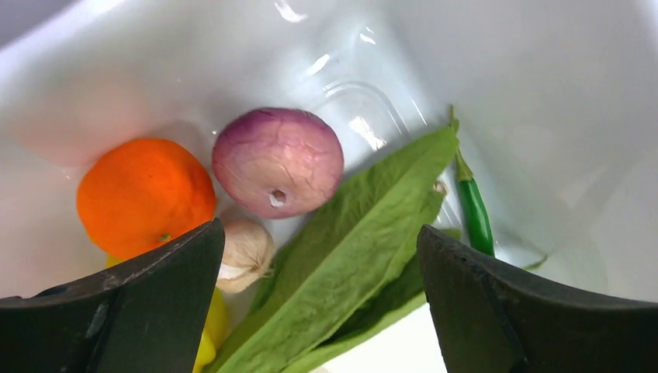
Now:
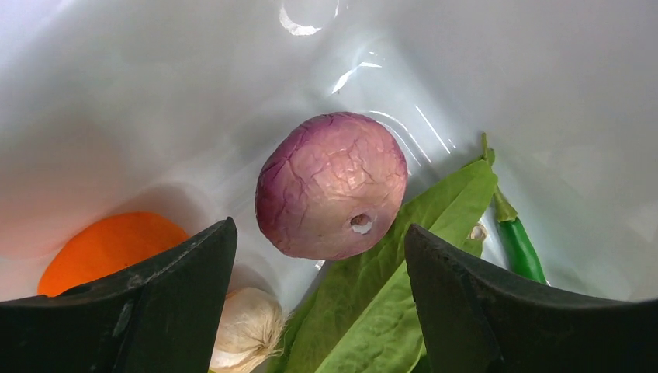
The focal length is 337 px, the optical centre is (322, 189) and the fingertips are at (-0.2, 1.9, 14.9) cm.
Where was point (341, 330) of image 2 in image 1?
[324, 255]
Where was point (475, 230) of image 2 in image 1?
[438, 186]
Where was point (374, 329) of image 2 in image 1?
[352, 253]
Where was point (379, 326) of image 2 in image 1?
[356, 252]
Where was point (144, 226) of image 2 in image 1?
[166, 150]
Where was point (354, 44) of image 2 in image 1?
[353, 21]
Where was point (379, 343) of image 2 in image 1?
[355, 265]
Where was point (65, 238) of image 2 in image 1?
[100, 152]
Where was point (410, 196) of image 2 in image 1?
[388, 152]
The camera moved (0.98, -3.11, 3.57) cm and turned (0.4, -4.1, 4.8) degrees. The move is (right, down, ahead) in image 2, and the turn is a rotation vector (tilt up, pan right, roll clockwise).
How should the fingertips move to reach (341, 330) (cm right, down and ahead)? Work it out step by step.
Same point in image 1: (324, 255)
Lens distortion: small
Without the rotation = (324, 255) rotated by (-0.4, 4.1, -4.8) degrees = (354, 256)
Parallax in y = 256 - 330 = -74 px
Pixels from centre = 256 - 189 = 67 px
Depth = (focal length * move down - pixels from centre * move ahead) / parallax = (337 * (-3.11) - 67 * 3.57) / (-74) = (-1048.07 - 239.19) / (-74) = -1287.26 / (-74) = 17.4 cm
Right of the camera = (x - centre x) * depth / focal length = (341 - 322) * 17.4 / 337 = 1.0 cm
Down from the camera = (y - centre y) * depth / focal length = (330 - 189) * 17.4 / 337 = 7.3 cm
Offset = (right, down, depth) - fingertips = (1.0, 7.3, 17.4) - (-0.2, 1.9, 14.9) = (1.2, 5.4, 2.5) cm
Would the fingertips close on that exact spot? no
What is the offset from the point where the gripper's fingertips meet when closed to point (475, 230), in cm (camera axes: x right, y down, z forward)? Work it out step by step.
Same point in image 1: (438, 186)
Lens distortion: small
Without the rotation = (438, 186) rotated by (-0.4, 4.1, -4.8) degrees = (465, 177)
Parallax in y = 177 - 230 = -53 px
Pixels from centre = 177 - 189 = -12 px
Depth = (focal length * move down - pixels from centre * move ahead) / parallax = (337 * (-3.11) - (-12) * 3.57) / (-53) = (-1048.07 - (-42.84)) / (-53) = -1005.23 / (-53) = 19.0 cm
Right of the camera = (x - centre x) * depth / focal length = (475 - 322) * 19.0 / 337 = 8.6 cm
Down from the camera = (y - centre y) * depth / focal length = (230 - 189) * 19.0 / 337 = 2.3 cm
Offset = (right, down, depth) - fingertips = (8.6, 2.3, 19.0) - (-0.2, 1.9, 14.9) = (8.8, 0.4, 4.1) cm
Would the fingertips close on that exact spot? no
